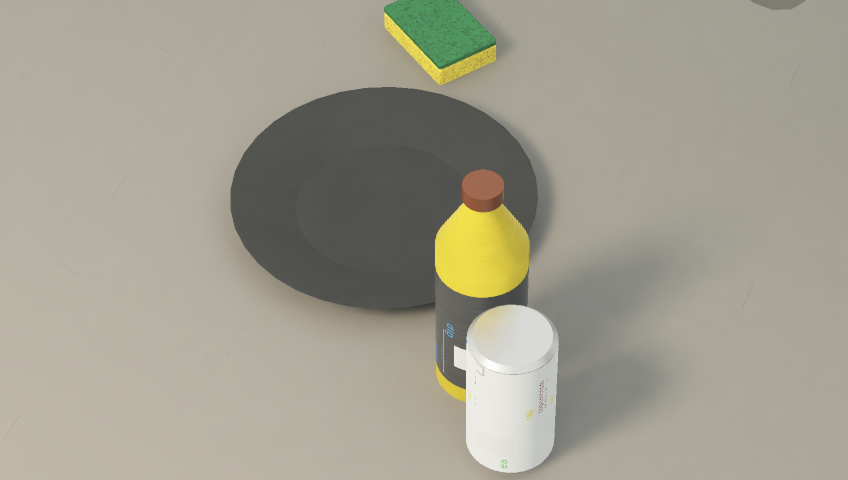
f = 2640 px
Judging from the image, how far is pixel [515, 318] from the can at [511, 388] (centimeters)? about 5 centimetres
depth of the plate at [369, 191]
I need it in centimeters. about 215 centimetres
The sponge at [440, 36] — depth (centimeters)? about 225 centimetres
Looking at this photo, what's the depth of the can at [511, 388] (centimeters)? about 188 centimetres
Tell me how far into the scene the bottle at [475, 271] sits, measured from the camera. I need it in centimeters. about 190 centimetres
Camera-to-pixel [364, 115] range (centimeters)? about 220 centimetres
